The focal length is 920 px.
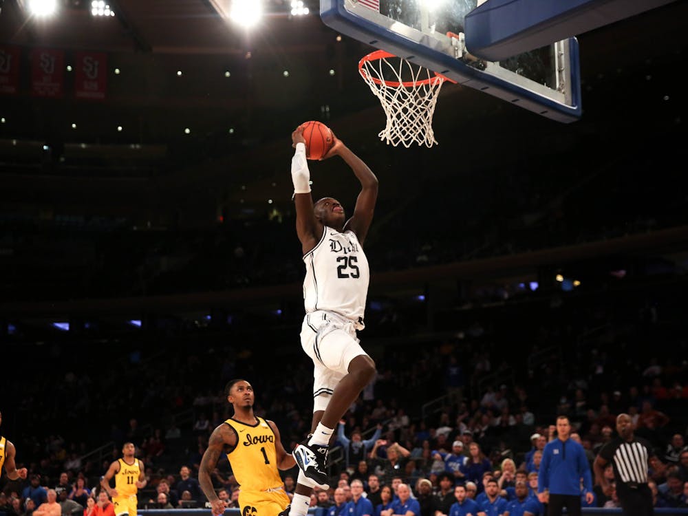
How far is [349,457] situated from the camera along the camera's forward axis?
54.3ft

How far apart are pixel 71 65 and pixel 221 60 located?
4342 millimetres

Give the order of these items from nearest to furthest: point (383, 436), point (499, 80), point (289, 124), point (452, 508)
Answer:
1. point (499, 80)
2. point (452, 508)
3. point (383, 436)
4. point (289, 124)

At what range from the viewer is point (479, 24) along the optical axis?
637 centimetres

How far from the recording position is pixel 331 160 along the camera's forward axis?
28.0m

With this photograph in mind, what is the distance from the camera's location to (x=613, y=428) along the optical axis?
1511cm

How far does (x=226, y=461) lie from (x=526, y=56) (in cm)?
1355

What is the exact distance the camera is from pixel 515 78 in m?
7.03

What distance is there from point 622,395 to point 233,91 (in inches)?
632

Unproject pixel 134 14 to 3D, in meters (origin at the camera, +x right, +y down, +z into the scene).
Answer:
(-5.18, -6.01, 22.62)

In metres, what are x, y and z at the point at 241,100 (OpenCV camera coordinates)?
(-3.16, -4.88, 28.30)

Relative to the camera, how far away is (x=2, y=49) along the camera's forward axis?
25312 millimetres

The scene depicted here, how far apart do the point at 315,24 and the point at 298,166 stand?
727 inches

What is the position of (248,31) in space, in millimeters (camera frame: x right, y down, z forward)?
(-2512, -5957, 24125)

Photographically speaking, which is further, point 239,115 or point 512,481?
point 239,115

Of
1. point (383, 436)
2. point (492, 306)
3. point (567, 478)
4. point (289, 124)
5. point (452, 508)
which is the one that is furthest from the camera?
point (289, 124)

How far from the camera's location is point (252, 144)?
28.2 m

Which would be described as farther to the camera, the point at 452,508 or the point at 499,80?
the point at 452,508

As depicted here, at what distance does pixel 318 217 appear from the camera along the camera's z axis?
6.28 m

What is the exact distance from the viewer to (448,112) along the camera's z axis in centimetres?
2545

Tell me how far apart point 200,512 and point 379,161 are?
16.9m

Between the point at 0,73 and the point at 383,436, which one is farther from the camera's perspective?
the point at 0,73

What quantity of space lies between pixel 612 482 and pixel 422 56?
752 cm
